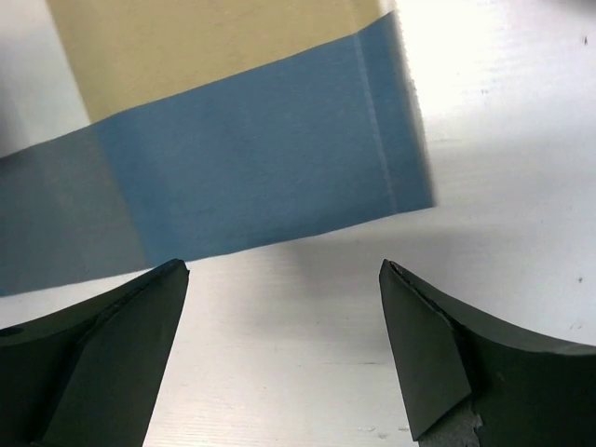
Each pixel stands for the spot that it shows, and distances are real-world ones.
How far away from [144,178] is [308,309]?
132 mm

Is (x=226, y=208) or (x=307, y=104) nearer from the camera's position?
(x=307, y=104)

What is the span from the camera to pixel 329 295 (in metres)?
0.223

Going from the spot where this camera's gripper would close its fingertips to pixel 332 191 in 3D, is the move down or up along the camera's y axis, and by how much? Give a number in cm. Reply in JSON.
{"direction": "up", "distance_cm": 3.8}

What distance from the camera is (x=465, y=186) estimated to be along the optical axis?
187 millimetres

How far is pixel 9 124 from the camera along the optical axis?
0.242m

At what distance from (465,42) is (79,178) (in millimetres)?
241

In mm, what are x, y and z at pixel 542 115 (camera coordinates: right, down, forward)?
(115, -54, 170)

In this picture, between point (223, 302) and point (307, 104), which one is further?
point (223, 302)

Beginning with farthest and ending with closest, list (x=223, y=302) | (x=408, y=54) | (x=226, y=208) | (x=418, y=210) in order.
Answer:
(x=223, y=302), (x=226, y=208), (x=418, y=210), (x=408, y=54)

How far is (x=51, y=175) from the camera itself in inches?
9.65

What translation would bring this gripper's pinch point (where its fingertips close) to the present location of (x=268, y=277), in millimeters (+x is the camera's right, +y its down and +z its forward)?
(-12, 13, 79)

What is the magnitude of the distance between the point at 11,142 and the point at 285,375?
0.804 ft

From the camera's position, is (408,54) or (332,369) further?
(332,369)

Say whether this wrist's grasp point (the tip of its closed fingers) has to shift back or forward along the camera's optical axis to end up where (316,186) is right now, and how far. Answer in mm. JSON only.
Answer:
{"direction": "forward", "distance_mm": 56}

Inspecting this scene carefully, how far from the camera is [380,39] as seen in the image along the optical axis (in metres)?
0.176

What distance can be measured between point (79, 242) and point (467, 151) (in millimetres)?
257

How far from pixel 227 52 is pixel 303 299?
0.148 meters

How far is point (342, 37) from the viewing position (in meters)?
0.180

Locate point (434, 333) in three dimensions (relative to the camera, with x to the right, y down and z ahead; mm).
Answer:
(35, 27, 93)

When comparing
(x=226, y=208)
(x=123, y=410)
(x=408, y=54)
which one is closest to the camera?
(x=123, y=410)

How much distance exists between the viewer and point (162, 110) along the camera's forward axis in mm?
213

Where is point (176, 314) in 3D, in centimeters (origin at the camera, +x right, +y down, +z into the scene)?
(-4.7, 3.3, 13.9)

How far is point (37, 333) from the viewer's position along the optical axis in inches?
2.89

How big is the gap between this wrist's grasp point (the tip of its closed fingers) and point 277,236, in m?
0.071

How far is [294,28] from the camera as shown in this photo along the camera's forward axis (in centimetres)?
18.4

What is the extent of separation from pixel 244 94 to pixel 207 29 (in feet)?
0.128
